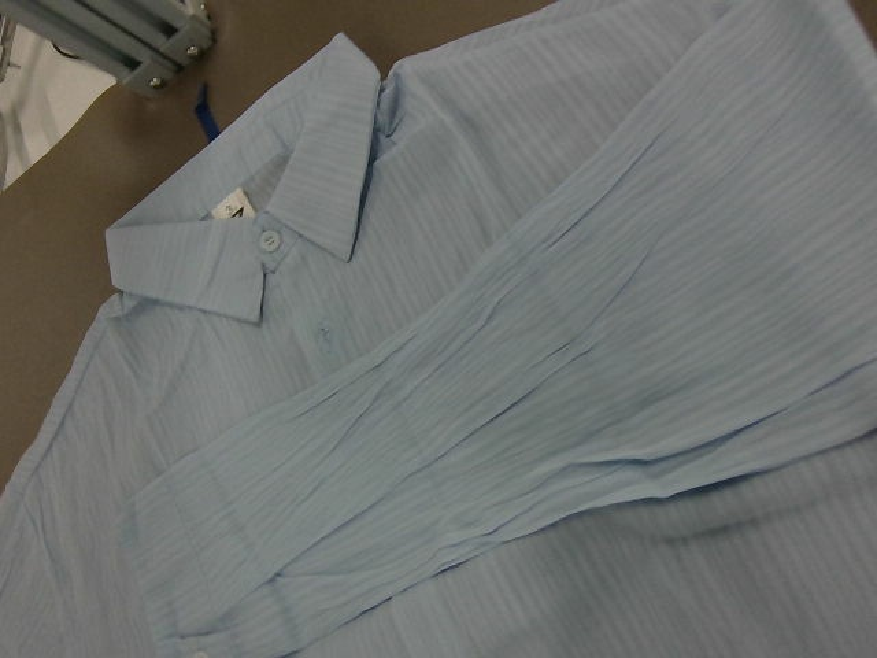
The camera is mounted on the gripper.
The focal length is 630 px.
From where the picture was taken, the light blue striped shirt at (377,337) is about 33.3 cm away.
